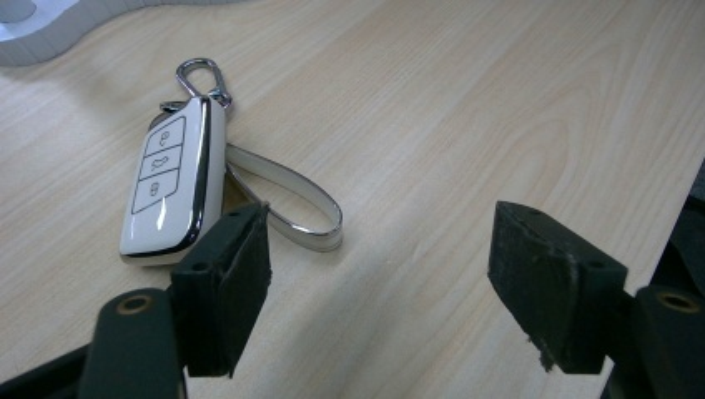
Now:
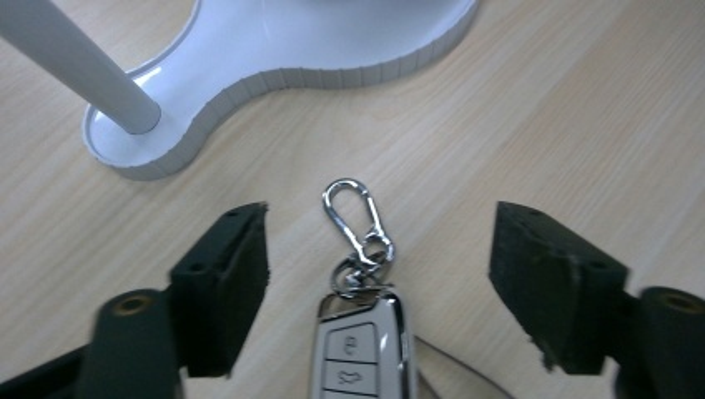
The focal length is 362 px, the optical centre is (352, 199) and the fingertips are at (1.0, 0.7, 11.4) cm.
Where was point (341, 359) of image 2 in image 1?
[156, 151]
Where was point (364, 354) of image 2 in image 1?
[174, 141]
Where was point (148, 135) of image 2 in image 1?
[20, 23]
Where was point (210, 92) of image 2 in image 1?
out of view
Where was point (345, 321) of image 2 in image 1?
[163, 123]
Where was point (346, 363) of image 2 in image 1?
[159, 152]
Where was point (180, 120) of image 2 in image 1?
[53, 12]
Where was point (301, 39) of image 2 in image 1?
out of view
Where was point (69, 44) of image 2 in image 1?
out of view
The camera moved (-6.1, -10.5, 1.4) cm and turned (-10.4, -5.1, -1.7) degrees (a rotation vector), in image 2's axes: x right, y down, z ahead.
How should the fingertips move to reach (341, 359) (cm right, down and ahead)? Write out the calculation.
Same point in image 1: (156, 151)
Lens distortion: small
With the camera's turn undone = (156, 151) rotated by (10.4, 5.1, 1.7) degrees = (191, 80)
Parallax in y = 80 - 359 = -279 px
Pixels from centre = 80 - 199 = -119 px
Depth = (focal length · move down - pixels from centre · move ahead) / parallax = (362 · (-10.5) - (-119) · 1.4) / (-279) = (-3801 - (-166.6)) / (-279) = -3634.4 / (-279) = 13.0 cm
Right of the camera = (x - centre x) · depth / focal length = (341 - 352) · 13.0 / 362 = -0.4 cm
Down from the camera = (y - centre y) · depth / focal length = (359 - 199) · 13.0 / 362 = 5.7 cm
From the fingertips = (right, down, depth) - fingertips = (-0.4, 5.7, 13.0) - (1.0, 0.7, 11.4) = (-1.4, 5.0, 1.6) cm
Is that point where the fingertips would close? no
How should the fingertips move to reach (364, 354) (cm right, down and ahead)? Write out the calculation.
Same point in image 1: (174, 141)
Lens distortion: small
With the camera's turn undone = (174, 141) rotated by (10.4, 5.1, 1.7) degrees = (208, 70)
Parallax in y = 70 - 354 = -284 px
Pixels from centre = 70 - 199 = -129 px
Depth = (focal length · move down - pixels from centre · move ahead) / parallax = (362 · (-10.5) - (-129) · 1.4) / (-284) = (-3801 - (-180.6)) / (-284) = -3620.4 / (-284) = 12.7 cm
Right of the camera = (x - centre x) · depth / focal length = (364 - 352) · 12.7 / 362 = 0.4 cm
Down from the camera = (y - centre y) · depth / focal length = (354 - 199) · 12.7 / 362 = 5.4 cm
From the fingertips = (right, down, depth) - fingertips = (0.4, 5.4, 12.7) - (1.0, 0.7, 11.4) = (-0.6, 4.7, 1.3) cm
Is that point where the fingertips would close? no
